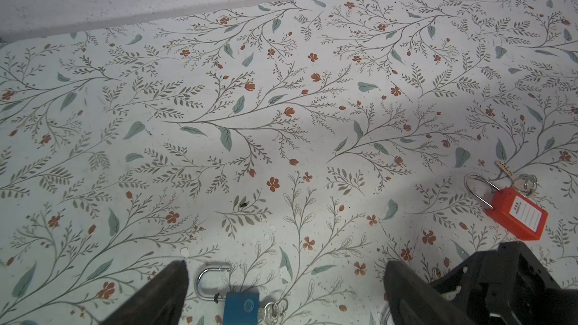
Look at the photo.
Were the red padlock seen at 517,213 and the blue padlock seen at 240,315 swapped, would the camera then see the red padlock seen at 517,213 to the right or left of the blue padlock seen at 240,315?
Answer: left
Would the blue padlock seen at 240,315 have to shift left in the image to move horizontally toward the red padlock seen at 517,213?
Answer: no
